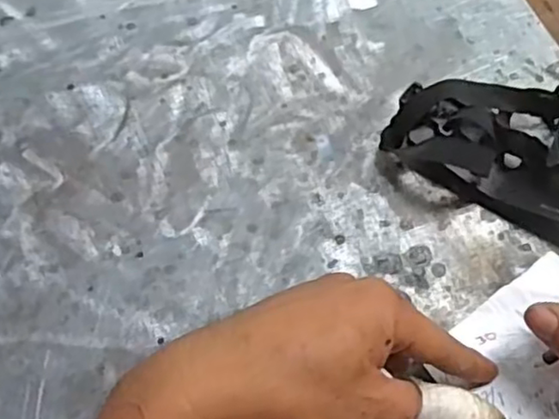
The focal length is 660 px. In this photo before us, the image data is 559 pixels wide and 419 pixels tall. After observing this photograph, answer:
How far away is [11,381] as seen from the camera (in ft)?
1.207

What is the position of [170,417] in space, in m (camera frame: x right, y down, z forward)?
(-0.039, 0.076, 0.239)

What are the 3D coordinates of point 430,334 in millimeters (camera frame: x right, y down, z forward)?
(70, 58, 293)

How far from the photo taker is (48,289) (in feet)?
1.274

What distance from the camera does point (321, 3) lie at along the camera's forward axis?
46.6cm

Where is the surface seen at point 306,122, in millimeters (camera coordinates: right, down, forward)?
(19, -54, 423)

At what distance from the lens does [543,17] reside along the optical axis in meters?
0.445

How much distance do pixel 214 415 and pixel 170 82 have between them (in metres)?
0.264

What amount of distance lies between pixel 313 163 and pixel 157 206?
0.097m

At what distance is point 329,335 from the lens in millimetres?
261

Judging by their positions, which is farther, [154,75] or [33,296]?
[154,75]

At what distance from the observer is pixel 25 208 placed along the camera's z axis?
1.367 feet

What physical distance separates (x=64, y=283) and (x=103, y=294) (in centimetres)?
2.4

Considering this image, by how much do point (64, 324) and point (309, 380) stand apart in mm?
180

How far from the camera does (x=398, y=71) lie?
1.420 feet

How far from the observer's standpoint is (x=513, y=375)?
1.067 ft

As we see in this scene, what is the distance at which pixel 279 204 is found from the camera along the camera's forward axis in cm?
39.5

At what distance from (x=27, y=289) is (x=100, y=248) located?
0.151 ft

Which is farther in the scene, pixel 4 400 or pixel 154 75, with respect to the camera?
pixel 154 75

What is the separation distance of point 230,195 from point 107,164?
8.0 cm
